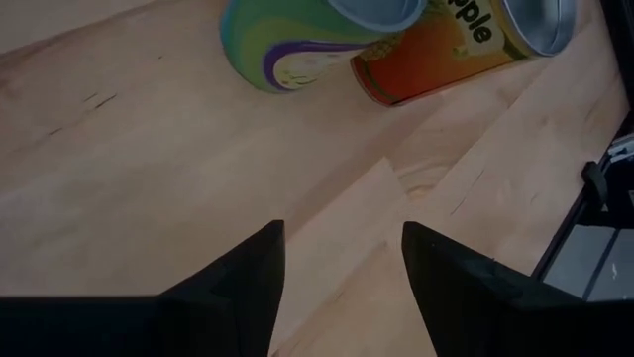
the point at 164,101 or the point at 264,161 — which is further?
the point at 264,161

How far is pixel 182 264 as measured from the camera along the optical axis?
0.156 m

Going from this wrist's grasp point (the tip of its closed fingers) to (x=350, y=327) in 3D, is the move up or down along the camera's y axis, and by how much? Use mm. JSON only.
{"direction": "down", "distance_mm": 74}

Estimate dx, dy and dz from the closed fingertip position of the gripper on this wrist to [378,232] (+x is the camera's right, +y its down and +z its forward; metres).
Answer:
(0.030, 0.016, 0.108)

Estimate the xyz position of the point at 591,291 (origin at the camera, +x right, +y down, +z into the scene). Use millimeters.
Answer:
(1930, 775, 2246)

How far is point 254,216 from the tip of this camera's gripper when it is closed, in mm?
79

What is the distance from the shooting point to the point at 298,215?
0.618 feet

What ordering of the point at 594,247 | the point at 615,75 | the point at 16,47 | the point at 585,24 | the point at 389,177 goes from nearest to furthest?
the point at 16,47
the point at 389,177
the point at 585,24
the point at 615,75
the point at 594,247

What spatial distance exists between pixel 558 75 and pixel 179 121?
0.402m

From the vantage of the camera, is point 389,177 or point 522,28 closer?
point 522,28

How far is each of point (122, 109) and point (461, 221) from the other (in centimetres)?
24.6

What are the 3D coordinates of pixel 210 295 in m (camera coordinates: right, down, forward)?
(-0.020, 0.021, 0.058)

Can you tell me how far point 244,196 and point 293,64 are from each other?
0.073 metres

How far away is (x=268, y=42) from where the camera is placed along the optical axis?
0.135 meters

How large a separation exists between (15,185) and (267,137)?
11.0 centimetres

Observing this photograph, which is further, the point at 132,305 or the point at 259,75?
the point at 259,75

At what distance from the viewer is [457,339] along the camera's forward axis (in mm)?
74

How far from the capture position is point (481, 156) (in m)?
0.279

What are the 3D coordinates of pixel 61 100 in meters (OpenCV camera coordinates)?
(-0.108, -0.034, 0.134)

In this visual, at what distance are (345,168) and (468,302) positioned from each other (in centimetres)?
14.2

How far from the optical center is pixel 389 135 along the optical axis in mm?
226

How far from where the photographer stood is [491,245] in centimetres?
28.2

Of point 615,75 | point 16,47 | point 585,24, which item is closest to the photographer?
point 16,47

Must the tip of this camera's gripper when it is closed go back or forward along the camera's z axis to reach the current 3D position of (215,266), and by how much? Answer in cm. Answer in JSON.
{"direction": "back", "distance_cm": 3.8}

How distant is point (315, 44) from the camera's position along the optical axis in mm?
124

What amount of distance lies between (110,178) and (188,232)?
0.042m

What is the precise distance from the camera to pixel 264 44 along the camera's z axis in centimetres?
13.8
